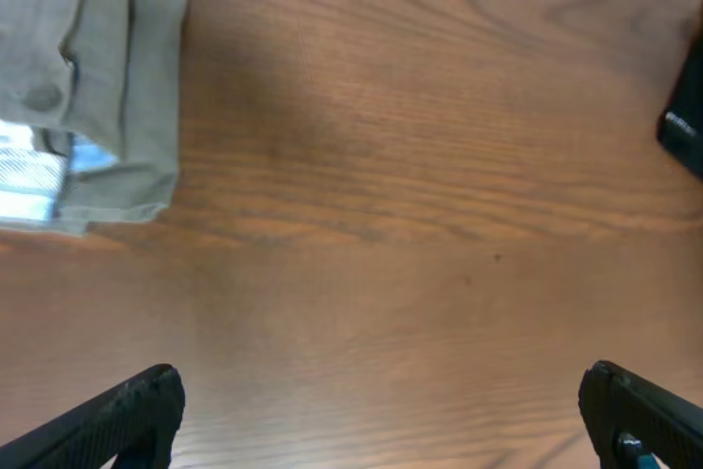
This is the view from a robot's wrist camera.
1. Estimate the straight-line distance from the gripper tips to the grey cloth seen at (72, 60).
Around 10.5 inches, I'd say.
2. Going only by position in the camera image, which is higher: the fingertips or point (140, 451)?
The fingertips are higher in the camera image.
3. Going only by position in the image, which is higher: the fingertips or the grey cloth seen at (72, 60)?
The grey cloth seen at (72, 60) is higher in the image.
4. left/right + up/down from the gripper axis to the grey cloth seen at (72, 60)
It's 7.1 inches left and 2.2 inches up in the gripper's frame.
